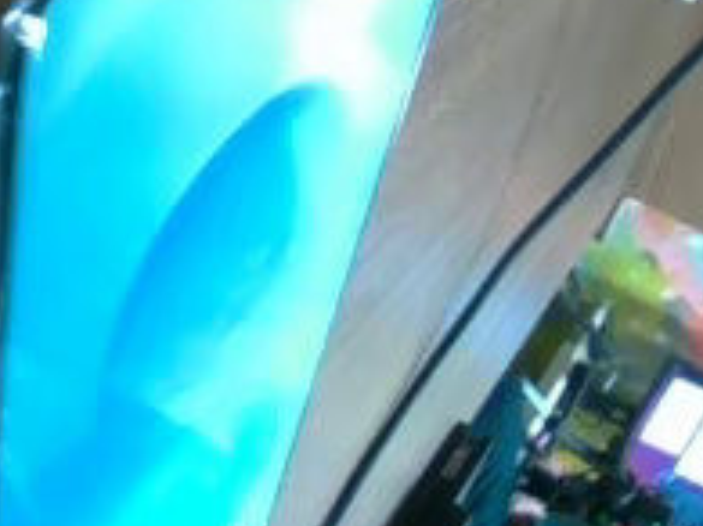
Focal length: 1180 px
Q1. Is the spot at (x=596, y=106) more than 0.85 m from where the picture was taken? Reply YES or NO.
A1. NO

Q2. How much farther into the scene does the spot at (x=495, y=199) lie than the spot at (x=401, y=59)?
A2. 0.192 m

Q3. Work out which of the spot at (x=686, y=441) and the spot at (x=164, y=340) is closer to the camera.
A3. the spot at (x=164, y=340)

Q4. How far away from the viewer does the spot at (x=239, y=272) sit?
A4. 0.118 m

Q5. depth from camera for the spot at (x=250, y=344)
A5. 0.133 m

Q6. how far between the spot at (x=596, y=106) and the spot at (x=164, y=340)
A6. 0.359 m

